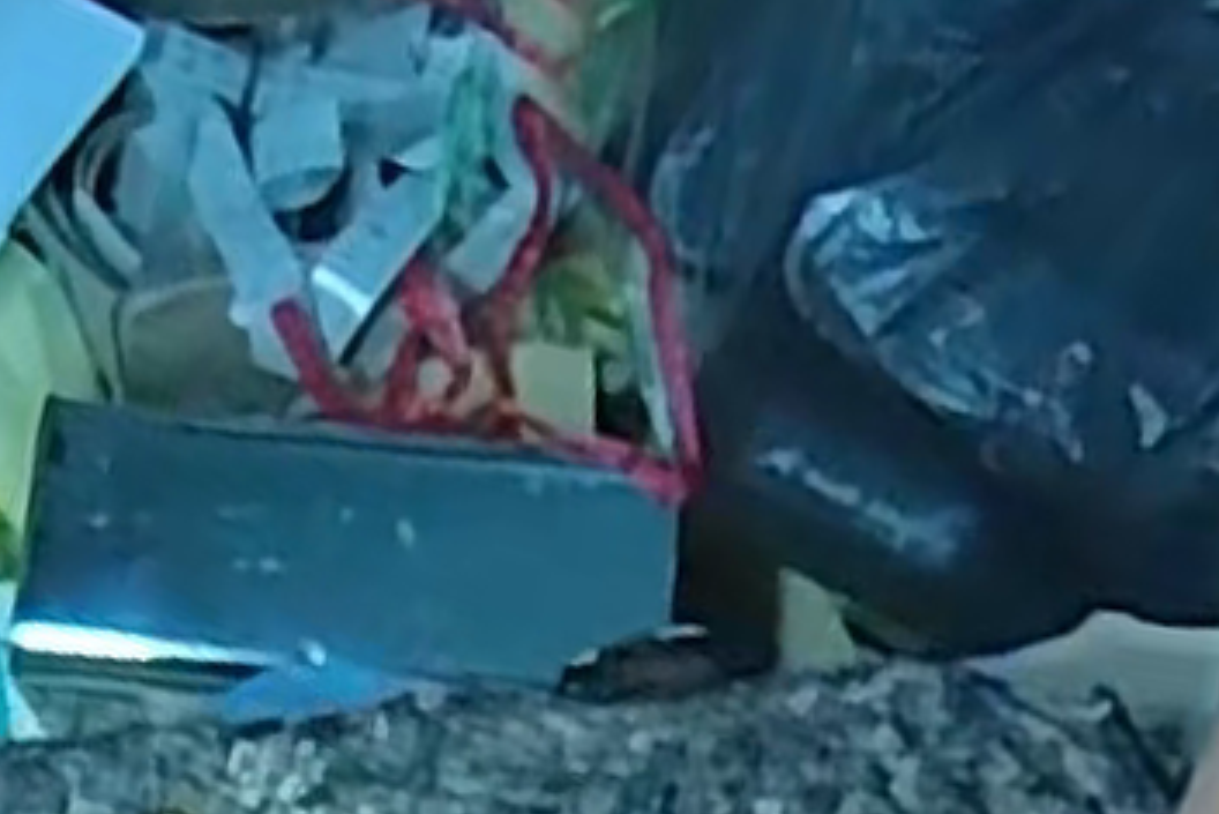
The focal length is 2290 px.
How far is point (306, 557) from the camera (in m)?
0.776
